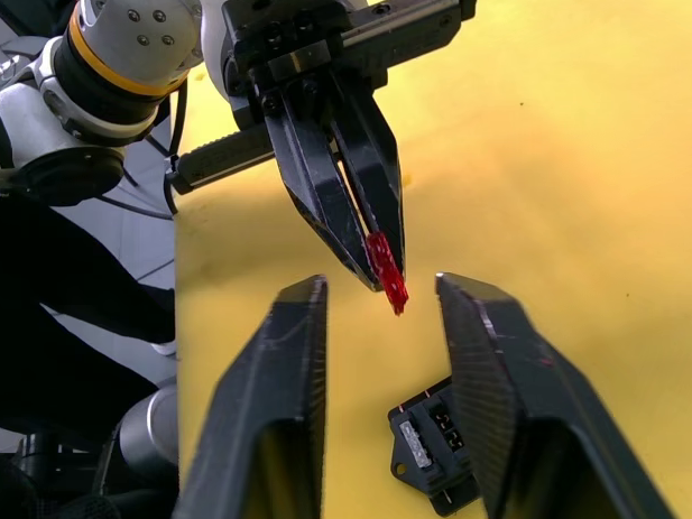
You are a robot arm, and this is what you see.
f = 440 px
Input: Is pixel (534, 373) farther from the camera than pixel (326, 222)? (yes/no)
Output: no
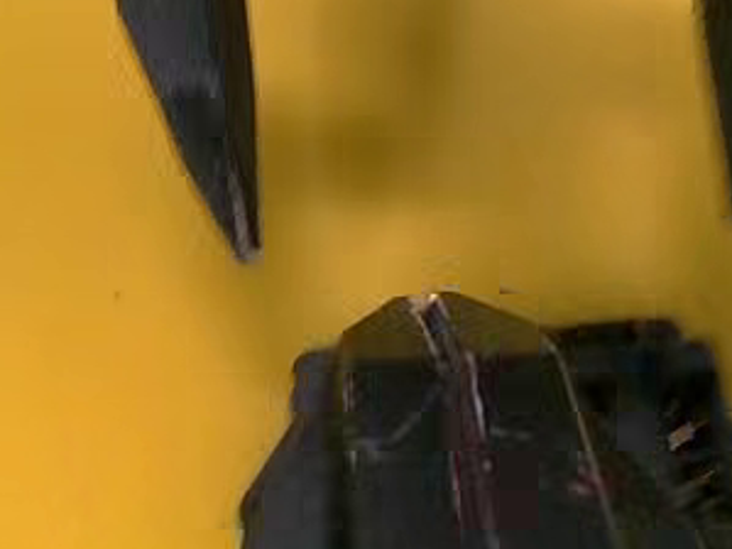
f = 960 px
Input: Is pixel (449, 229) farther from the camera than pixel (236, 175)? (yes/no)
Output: yes
